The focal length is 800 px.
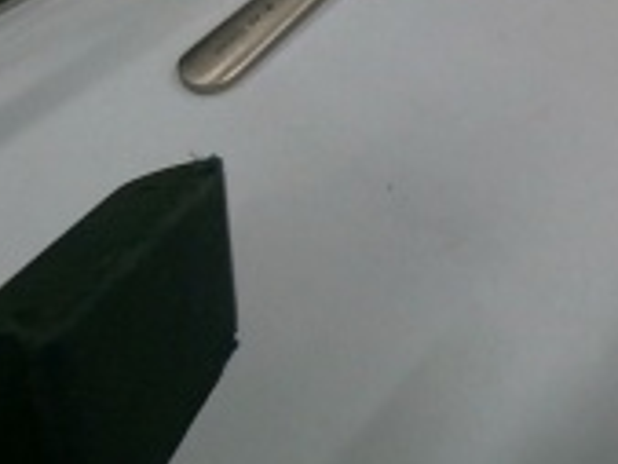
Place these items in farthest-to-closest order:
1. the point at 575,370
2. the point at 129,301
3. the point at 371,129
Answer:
the point at 371,129 → the point at 575,370 → the point at 129,301

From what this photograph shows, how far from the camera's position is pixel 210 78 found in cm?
17.7

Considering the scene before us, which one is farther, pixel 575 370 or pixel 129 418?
pixel 575 370

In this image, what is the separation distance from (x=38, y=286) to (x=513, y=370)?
89mm

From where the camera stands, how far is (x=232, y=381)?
142mm

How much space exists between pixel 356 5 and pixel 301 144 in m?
0.044

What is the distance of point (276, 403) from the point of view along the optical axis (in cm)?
13.9

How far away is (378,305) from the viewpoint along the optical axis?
14.7 cm

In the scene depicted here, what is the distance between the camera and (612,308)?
0.469ft

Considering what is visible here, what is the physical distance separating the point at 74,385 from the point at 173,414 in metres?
0.018

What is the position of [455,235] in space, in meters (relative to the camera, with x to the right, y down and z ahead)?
(0.029, 0.001, 0.154)

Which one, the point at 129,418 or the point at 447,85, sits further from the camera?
the point at 447,85

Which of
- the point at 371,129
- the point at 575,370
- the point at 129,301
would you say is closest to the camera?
the point at 129,301

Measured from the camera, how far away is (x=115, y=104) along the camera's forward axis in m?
0.176

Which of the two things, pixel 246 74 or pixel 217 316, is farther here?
pixel 246 74

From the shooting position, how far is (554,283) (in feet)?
0.482

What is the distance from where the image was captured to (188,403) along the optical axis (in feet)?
0.289

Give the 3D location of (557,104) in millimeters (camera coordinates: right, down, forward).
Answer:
(56, -28, 170)

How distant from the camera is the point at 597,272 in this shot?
0.484 feet

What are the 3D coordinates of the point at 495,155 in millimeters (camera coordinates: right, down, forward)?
(39, -16, 164)

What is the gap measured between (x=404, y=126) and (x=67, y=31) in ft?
0.259

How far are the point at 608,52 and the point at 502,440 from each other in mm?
97

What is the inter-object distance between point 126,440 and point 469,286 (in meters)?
0.084
